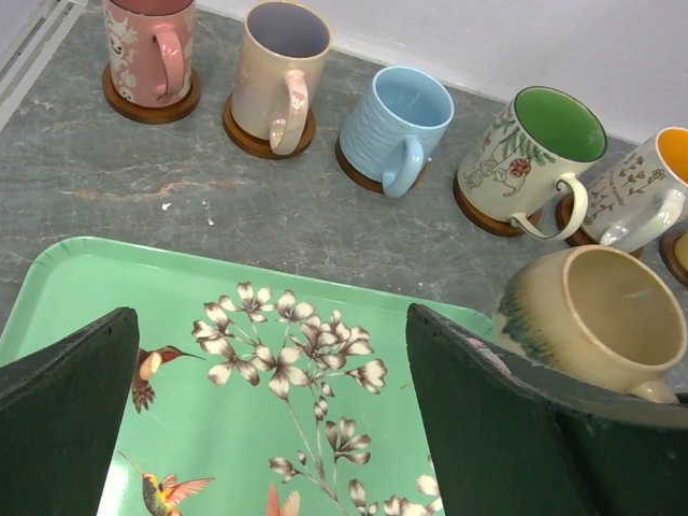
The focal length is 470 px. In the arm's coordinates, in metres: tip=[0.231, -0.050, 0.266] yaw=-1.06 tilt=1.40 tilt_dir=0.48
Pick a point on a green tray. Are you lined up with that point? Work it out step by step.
Green tray: at (244, 438)
Where the gripper would land if lowered straight down: (211, 439)
Offset right in the picture ≈ 0.027 m
Offset up in the picture ≈ 0.002 m
Picture right, in the arm's axes = (cos(yaw), sin(yaw)) = (cos(-1.06), sin(-1.06)) = (0.489, -0.872)
Picture up, in the arm's axes = (-sin(yaw), cos(yaw)) = (0.872, 0.489)
Move = offset right × picture right + offset up × picture up = 0.027 × (0.489, -0.872) + 0.002 × (0.872, 0.489) = (0.015, -0.023) m
Goal = tip + move = (0.231, -0.050) + (0.015, -0.023) = (0.246, -0.073) m
Length of the move = √(0.015² + (-0.023)²) = 0.027 m
Lined up (within 0.02 m)? 0.027 ≥ 0.02, so no
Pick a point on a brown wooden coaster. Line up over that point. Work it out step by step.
Brown wooden coaster: at (146, 115)
Where the gripper would land if lowered straight down: (211, 439)
Offset right in the picture ≈ -0.092 m
Offset up in the picture ≈ 0.328 m
Picture right, in the arm's axes = (cos(yaw), sin(yaw)) = (cos(-1.06), sin(-1.06)) = (0.489, -0.872)
Picture up, in the arm's axes = (-sin(yaw), cos(yaw)) = (0.872, 0.489)
Move = offset right × picture right + offset up × picture up = -0.092 × (0.489, -0.872) + 0.328 × (0.872, 0.489) = (0.241, 0.241) m
Goal = tip + move = (0.231, -0.050) + (0.241, 0.241) = (0.472, 0.191) m
Length of the move = √(0.241² + 0.241²) = 0.341 m
Lined up before the move (within 0.02 m)? 0.341 ≥ 0.02, so no
